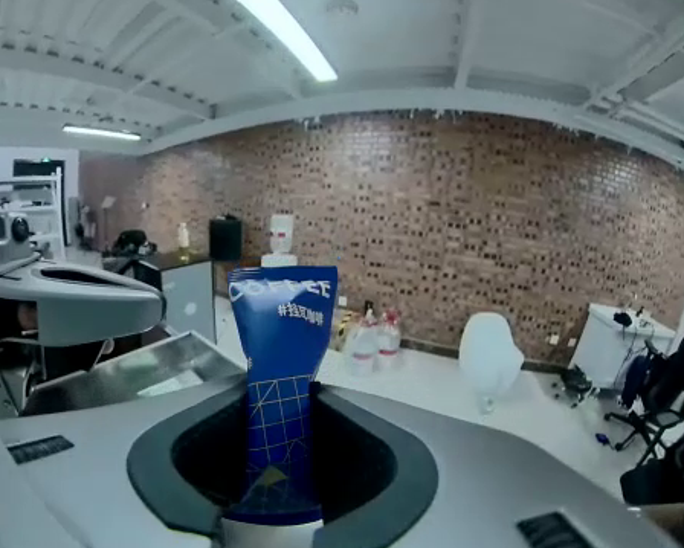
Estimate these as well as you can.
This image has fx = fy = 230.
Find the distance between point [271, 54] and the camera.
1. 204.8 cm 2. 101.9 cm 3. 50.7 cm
1
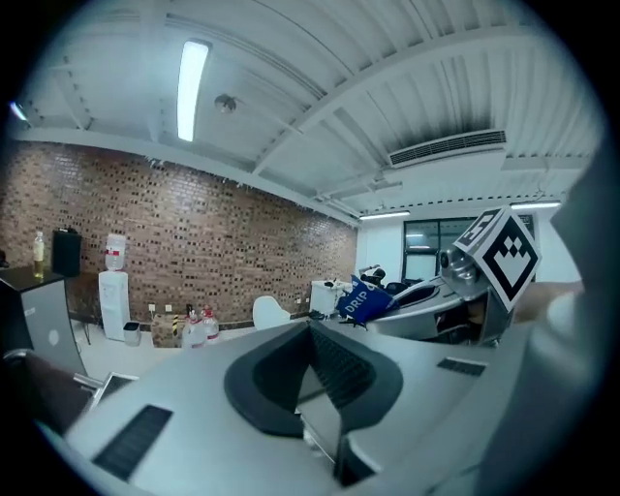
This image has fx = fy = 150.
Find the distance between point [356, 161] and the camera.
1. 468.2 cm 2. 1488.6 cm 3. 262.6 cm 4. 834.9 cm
3
